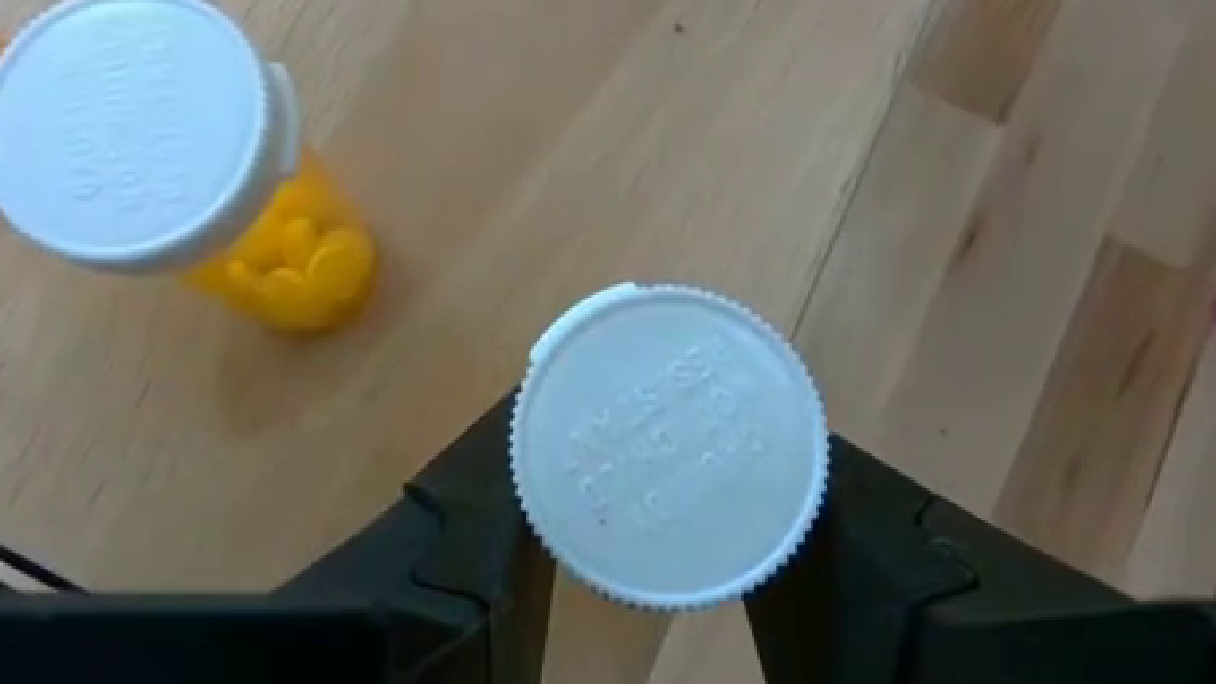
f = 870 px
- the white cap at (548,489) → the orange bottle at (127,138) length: 0.048m
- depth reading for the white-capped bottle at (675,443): 0.071m
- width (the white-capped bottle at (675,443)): 0.026m
